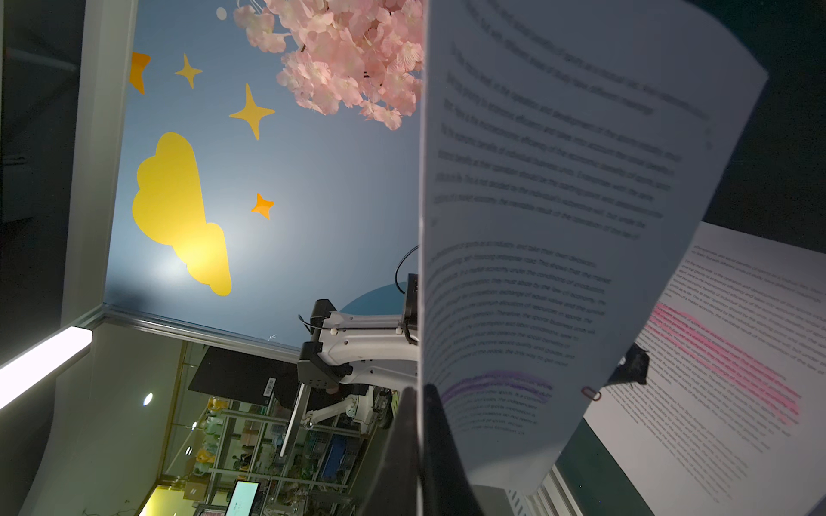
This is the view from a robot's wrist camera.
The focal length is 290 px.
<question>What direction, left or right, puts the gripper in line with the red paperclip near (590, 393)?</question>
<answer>Right, as far as I can tell.</answer>
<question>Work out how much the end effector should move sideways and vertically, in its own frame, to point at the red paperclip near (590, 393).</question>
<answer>It's 0.085 m right and 0.037 m down.</answer>
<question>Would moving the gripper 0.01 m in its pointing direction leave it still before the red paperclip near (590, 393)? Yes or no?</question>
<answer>yes</answer>
